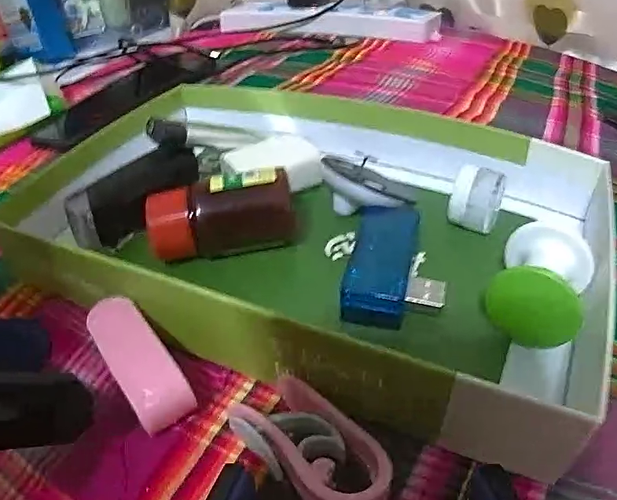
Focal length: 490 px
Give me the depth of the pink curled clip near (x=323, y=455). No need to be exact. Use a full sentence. The image puts the pink curled clip near (x=323, y=455) at a depth of 114 mm.
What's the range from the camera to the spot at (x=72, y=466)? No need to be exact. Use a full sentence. The spot at (x=72, y=466) has a depth from the camera of 128 mm.
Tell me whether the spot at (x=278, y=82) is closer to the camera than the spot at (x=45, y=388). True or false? False.
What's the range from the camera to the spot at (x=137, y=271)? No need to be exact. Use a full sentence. The estimated depth of the spot at (x=137, y=271) from the camera is 140 mm.
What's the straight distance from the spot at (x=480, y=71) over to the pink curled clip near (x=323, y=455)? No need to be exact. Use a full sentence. The 3D distance between the spot at (x=480, y=71) and the pink curled clip near (x=323, y=455) comes to 380 mm.
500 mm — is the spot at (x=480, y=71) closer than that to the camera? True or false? True.
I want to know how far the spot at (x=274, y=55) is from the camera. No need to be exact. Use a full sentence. The spot at (x=274, y=55) has a depth from the camera of 435 mm.
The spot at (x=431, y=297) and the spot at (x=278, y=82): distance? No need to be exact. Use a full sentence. The spot at (x=431, y=297) and the spot at (x=278, y=82) are 264 mm apart.
